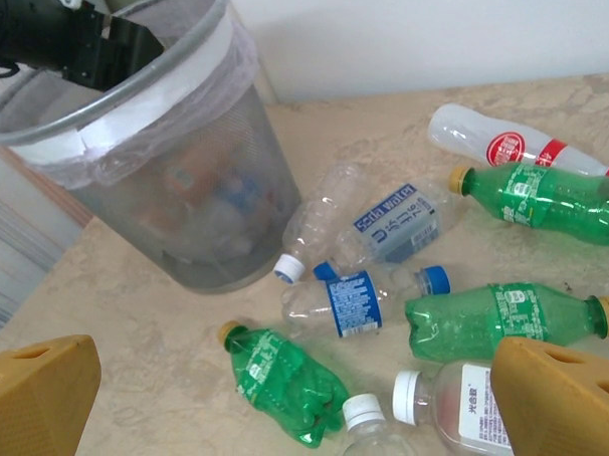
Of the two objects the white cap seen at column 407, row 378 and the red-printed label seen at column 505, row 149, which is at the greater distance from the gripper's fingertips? red-printed label
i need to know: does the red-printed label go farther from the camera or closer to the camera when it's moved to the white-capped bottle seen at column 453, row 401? closer
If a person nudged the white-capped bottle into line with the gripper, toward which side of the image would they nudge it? left
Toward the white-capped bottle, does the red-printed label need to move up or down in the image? down
